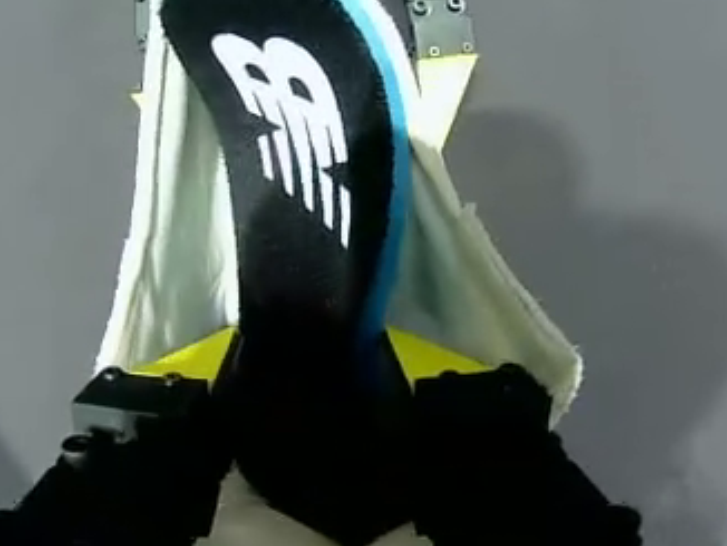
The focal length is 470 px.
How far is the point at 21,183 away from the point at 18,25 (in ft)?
0.345

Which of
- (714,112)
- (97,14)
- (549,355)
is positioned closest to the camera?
(549,355)

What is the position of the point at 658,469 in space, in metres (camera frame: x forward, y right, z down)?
(0.187, 0.146, 0.106)

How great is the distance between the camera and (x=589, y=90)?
181 mm

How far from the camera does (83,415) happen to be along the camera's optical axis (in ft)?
0.243

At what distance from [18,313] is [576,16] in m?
0.324

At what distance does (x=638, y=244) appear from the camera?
183mm

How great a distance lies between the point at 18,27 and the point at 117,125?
11.6cm

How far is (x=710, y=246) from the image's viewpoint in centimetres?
17.9

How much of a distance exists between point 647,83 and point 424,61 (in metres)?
0.122

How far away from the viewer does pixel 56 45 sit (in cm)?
20.2

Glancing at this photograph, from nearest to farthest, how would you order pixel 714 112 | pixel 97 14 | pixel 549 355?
pixel 549 355 < pixel 714 112 < pixel 97 14

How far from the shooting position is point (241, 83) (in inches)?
3.61

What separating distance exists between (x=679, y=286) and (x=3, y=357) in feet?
1.151

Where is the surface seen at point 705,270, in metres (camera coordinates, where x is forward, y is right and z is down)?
(0.180, 0.160, 0.010)

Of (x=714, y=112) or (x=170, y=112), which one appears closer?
(x=170, y=112)

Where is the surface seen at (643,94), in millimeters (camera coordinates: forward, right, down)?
(178, 131, -72)

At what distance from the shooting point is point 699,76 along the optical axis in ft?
0.572

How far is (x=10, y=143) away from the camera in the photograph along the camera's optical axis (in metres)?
0.207

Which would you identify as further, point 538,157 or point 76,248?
point 76,248

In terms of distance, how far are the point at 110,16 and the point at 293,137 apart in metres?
0.189

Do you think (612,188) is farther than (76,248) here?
No

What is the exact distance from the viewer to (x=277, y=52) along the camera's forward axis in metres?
0.085
